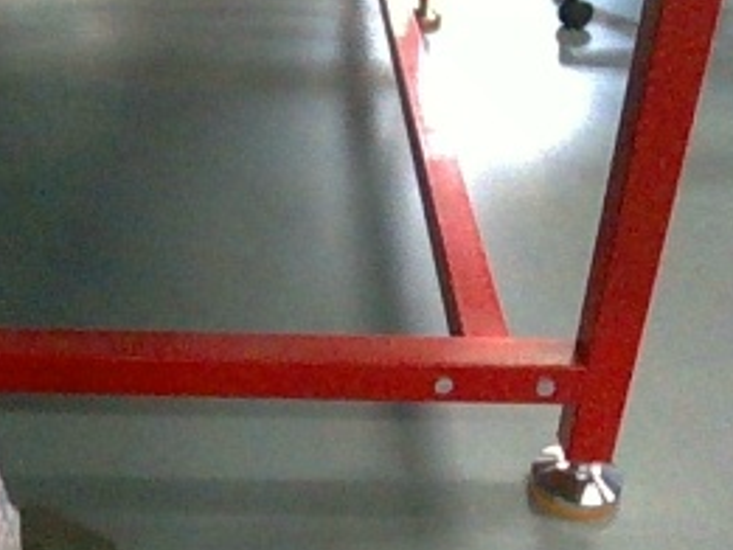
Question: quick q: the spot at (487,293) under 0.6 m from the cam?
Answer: no

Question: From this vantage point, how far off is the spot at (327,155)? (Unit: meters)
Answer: 1.583 m

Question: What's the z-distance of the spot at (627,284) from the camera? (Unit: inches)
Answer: 33.6 in

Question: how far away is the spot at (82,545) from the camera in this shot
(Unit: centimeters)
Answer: 83.9 cm

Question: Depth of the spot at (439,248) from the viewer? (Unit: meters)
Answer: 1.090 m

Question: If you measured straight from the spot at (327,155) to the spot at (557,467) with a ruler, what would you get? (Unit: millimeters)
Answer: 732 mm

